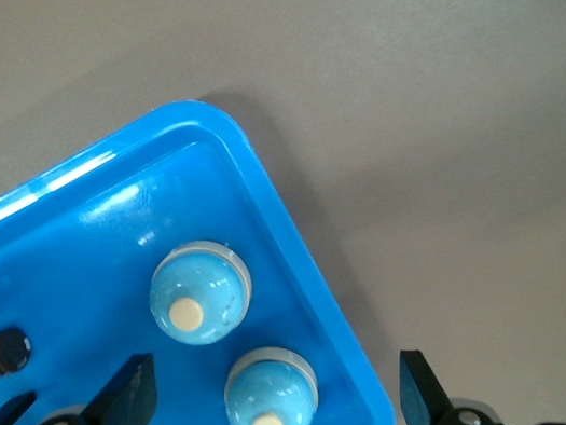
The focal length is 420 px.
What's the z-distance of the surface at (x=312, y=396) from the camera?
1) 53.7 cm 2) 27.9 cm

2

What is the direct line distance between the surface at (x=307, y=119) and the surface at (x=398, y=266)?
1) 1.5 cm 2) 5.9 cm 3) 11.5 cm 4) 3.0 cm

3

Distance from the surface at (x=409, y=147) to the surface at (x=175, y=174)?
1) 7.1 cm 2) 15.0 cm 3) 10.3 cm

2

